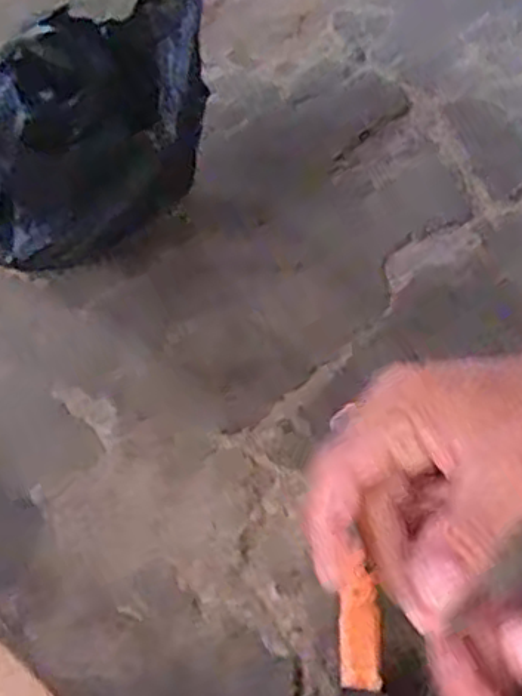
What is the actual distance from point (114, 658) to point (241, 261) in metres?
0.311

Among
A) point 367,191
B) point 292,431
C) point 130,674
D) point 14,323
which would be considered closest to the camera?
point 130,674

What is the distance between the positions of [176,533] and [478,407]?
26.7cm

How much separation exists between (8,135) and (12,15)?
0.542 m

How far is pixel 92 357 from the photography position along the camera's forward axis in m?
0.632

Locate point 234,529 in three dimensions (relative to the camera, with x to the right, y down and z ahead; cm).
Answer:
(-1.6, 10.9, 54.5)

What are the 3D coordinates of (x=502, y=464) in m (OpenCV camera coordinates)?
(0.084, 0.040, 0.320)

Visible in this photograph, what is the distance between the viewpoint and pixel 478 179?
73.5 centimetres

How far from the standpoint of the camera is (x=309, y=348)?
2.078ft

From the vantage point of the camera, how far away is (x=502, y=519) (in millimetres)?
314

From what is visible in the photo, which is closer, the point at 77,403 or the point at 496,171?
the point at 77,403

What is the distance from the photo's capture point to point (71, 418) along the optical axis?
1.966 ft

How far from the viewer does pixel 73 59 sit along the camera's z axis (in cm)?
60.7

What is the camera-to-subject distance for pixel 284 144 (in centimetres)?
78.1

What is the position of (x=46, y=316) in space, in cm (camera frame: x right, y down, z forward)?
(-15.6, -2.3, 65.8)

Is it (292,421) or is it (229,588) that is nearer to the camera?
(229,588)

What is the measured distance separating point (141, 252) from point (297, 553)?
0.270 metres

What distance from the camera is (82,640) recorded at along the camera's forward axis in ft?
1.626

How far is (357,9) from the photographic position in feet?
3.010

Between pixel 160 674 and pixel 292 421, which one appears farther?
pixel 292 421

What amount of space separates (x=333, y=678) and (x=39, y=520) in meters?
0.198

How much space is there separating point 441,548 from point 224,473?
27.6 cm

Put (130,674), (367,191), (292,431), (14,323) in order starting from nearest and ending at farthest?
(130,674) → (292,431) → (14,323) → (367,191)
